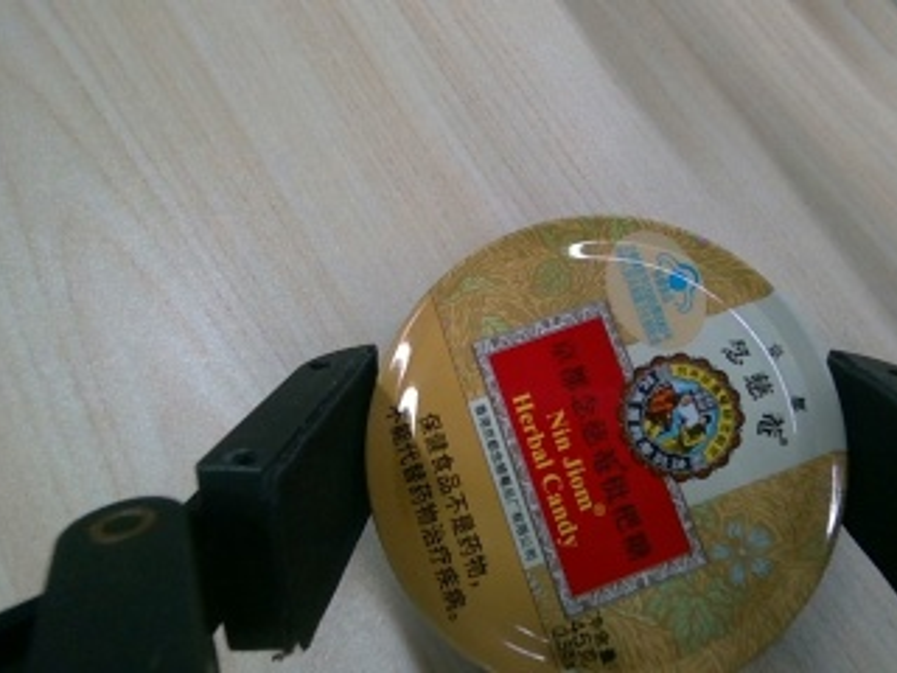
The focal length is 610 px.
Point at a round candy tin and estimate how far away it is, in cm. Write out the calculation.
Location: (606, 427)
Edges: (368, 444), (842, 444)
Apparent span = 842 - 368 = 474 px
True span ~ 5.9 cm
Depth = focal length * true span / apparent span = 610 * 5.9 / 474 = 7.6 cm
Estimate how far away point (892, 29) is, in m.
0.131
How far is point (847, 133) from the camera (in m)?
0.125
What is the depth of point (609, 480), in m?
0.074
